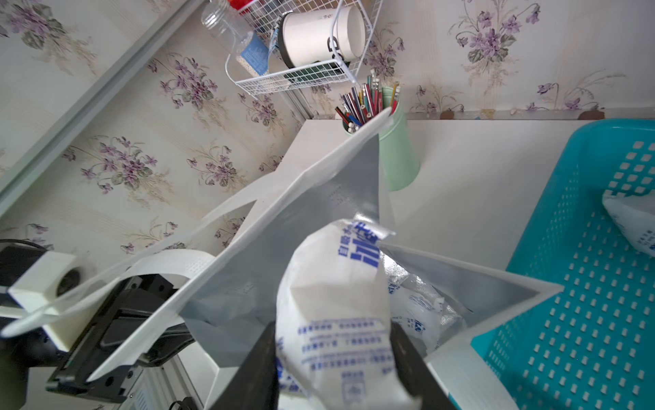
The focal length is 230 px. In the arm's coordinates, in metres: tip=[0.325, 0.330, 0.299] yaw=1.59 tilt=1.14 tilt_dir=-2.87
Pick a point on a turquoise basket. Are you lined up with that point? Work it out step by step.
Turquoise basket: pixel (571, 356)
Going straight down, the gripper lands at: (331, 334)
Offset right in the image: about 0.146 m
Offset up in the image: about 0.007 m (measured in the arm's xy plane; from this camera angle, the point appears below the landing spot)
Image right, in the arm's axes = (cos(yaw), sin(yaw)) = (cos(1.59), sin(1.59)) = (-0.019, 1.000)
Image up, in the arm's axes = (-sin(yaw), cos(yaw)) = (-1.000, -0.019)
Move = offset right * image right + offset up * image up = 0.146 * (-0.019, 1.000) + 0.007 * (-1.000, -0.019) = (-0.010, 0.146) m
Target = tip + move = (0.325, 0.330) + (-0.010, 0.146) = (0.315, 0.476) m
Distance to move = sqrt((-0.010)^2 + 0.146^2) = 0.146 m
Lined up (within 0.02 m)? 0.146 >= 0.02, so no
